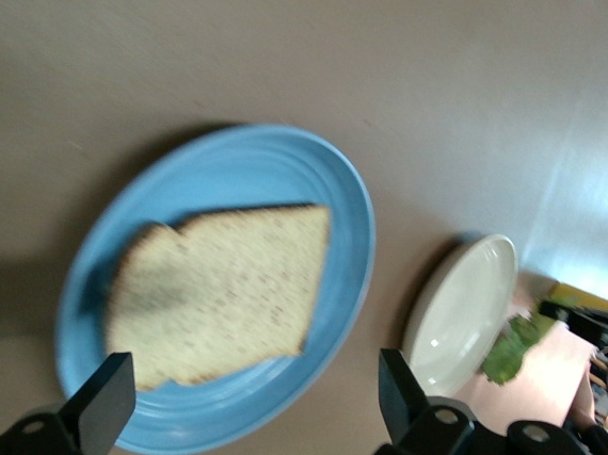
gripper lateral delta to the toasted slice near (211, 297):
left: 32 mm
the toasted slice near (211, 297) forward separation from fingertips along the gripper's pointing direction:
72 mm
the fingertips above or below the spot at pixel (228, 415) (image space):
above
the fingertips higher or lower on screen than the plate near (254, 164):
lower
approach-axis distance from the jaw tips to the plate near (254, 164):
78 mm
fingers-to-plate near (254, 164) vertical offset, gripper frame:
up: 78 mm
